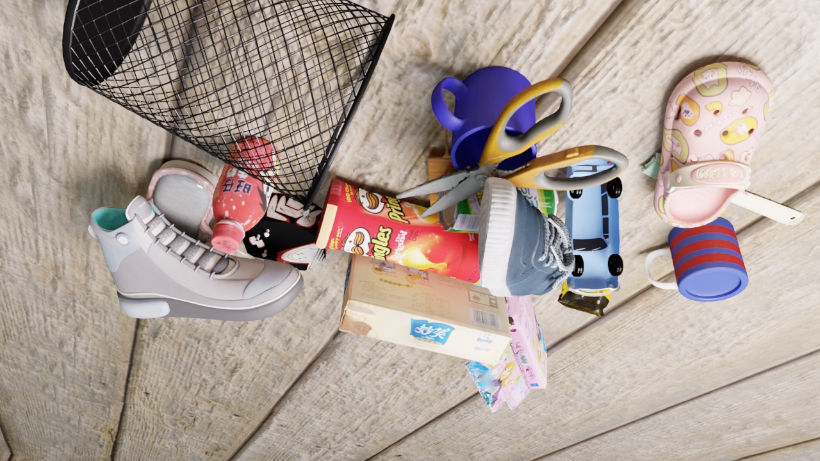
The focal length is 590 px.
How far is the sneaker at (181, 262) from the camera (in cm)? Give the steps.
Opposite edges: (90, 216), (287, 307)
Physical size parallel to the image plane: about 26.6 cm
Size in the image = sqrt((287 - 90)^2 + (307 - 216)^2) = 217 px
Distance from the camera = focal length * physical size / size in the image = 590 * 26.6 / 217 = 72.3 cm
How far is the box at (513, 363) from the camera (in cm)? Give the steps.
Opposite edges: (509, 297), (510, 409)
Physical size parallel to the image plane: about 17.0 cm
Size in the image = sqrt((510 - 509)^2 + (409 - 297)^2) = 112 px
Distance from the camera = focal length * physical size / size in the image = 590 * 17.0 / 112 = 89.6 cm
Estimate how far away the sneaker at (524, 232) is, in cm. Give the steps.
Opposite edges: (502, 178), (502, 296)
Physical size parallel to the image plane: about 11.5 cm
Size in the image = 296 - 178 = 118 px
Distance from the camera = focal length * physical size / size in the image = 590 * 11.5 / 118 = 57.5 cm
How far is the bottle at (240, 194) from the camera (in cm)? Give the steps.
Opposite edges: (262, 137), (223, 252)
Physical size parallel to the image plane: about 13.7 cm
Size in the image = sqrt((262 - 223)^2 + (252 - 137)^2) = 121 px
Distance from the camera = focal length * physical size / size in the image = 590 * 13.7 / 121 = 66.8 cm
